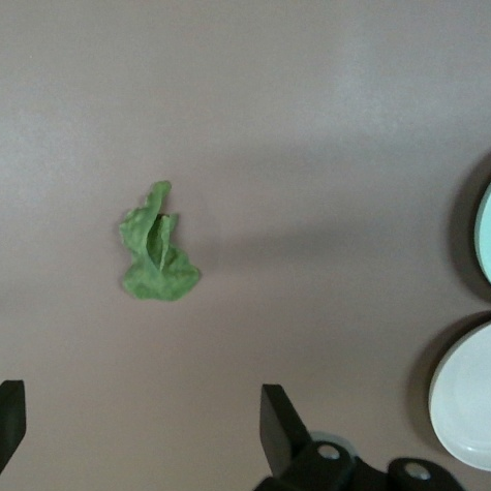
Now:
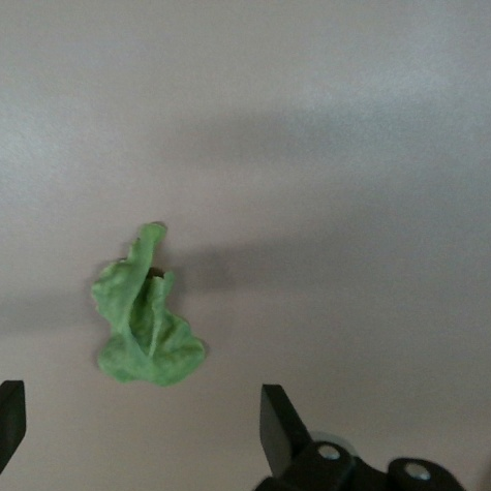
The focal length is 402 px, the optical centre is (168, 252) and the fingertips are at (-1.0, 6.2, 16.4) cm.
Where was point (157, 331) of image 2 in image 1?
[165, 254]
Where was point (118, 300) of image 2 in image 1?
[138, 231]
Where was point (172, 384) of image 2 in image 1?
[175, 298]
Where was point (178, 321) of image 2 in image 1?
[179, 252]
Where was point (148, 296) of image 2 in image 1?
[158, 230]
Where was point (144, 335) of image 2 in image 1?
[156, 256]
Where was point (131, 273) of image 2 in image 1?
[147, 213]
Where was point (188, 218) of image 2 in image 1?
[187, 179]
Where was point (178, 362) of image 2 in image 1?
[179, 278]
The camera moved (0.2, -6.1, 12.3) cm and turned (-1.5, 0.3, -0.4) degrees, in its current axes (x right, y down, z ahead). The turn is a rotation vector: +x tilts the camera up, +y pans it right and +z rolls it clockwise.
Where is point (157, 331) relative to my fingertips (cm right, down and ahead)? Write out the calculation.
Same point in image 1: (165, 254)
Lens distortion: small
With the camera's turn undone = (165, 254) rotated by (1.5, -0.3, 0.4) degrees = (163, 243)
Parallax in y = 243 − 331 = -88 px
Pixels from centre = 243 − 252 = -9 px
Depth = (focal length × move down − pixels from centre × move ahead) / parallax = (402 × (-6.1) − (-9) × 12.3) / (-88) = (-2452.2 − (-110.7)) / (-88) = -2341.5 / (-88) = 26.6 cm
Right of the camera = (x − centre x) × depth / focal length = (157 − 168) × 26.6 / 402 = -0.7 cm
Down from the camera = (y − centre y) × depth / focal length = (331 − 252) × 26.6 / 402 = 5.2 cm
Offset = (right, down, depth) − fingertips = (-0.7, 5.2, 26.6) − (-1.0, 6.2, 16.4) = (0.3, -1.0, 10.2) cm
Between the fingers? no
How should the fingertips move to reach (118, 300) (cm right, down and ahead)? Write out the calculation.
Same point in image 1: (138, 231)
Lens distortion: small
With the camera's turn undone = (138, 231) rotated by (1.5, -0.3, 0.4) degrees = (136, 220)
Parallax in y = 220 − 300 = -80 px
Pixels from centre = 220 − 252 = -32 px
Depth = (focal length × move down − pixels from centre × move ahead) / parallax = (402 × (-6.1) − (-32) × 12.3) / (-80) = (-2452.2 − (-393.6)) / (-80) = -2058.6 / (-80) = 25.7 cm
Right of the camera = (x − centre x) × depth / focal length = (118 − 168) × 25.7 / 402 = -3.2 cm
Down from the camera = (y − centre y) × depth / focal length = (300 − 252) × 25.7 / 402 = 3.1 cm
Offset = (right, down, depth) − fingertips = (-3.2, 3.1, 25.7) − (-1.0, 6.2, 16.4) = (-2.2, -3.1, 9.3) cm
Between the fingers? no
